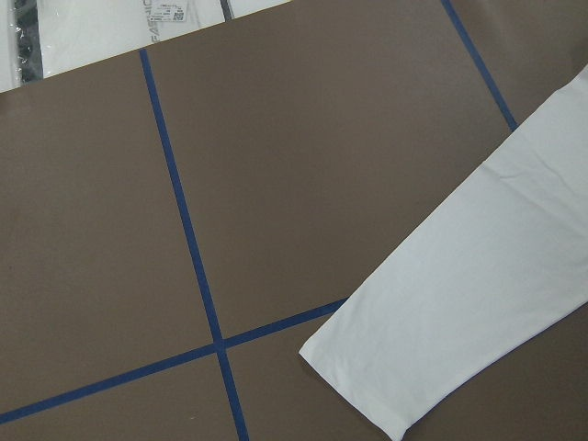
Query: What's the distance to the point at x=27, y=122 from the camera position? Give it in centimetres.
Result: The point at x=27, y=122 sits about 54.7 centimetres away.
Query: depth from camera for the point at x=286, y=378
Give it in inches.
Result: 17.4 inches or so.
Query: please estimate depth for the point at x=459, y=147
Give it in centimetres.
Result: About 50.2 centimetres from the camera.
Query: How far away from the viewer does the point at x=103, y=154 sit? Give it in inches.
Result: I'd say 20.8 inches.
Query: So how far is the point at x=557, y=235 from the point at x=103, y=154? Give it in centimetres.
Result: Just about 53.5 centimetres.
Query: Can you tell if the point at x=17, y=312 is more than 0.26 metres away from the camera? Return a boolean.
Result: True
